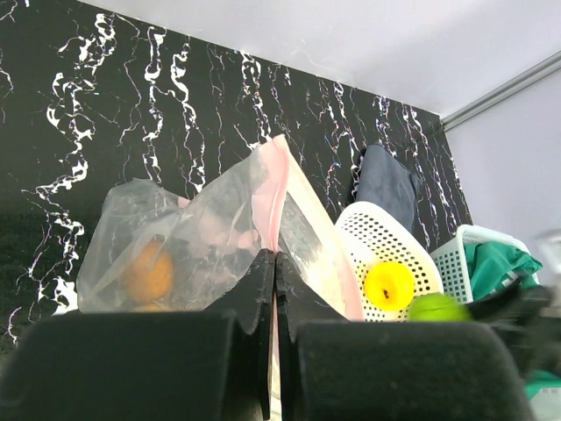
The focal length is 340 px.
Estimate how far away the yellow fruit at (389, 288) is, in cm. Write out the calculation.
Physical size ≈ 7.9 cm
Opposite edges: (389, 261), (389, 310)
Size in pixels = 310 − 261 = 49 px
Distance = focal length × physical size ÷ size in pixels = 340 × 7.9 ÷ 49 = 54.8 cm
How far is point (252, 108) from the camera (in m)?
0.587
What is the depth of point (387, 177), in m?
0.691
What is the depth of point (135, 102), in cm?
47.6
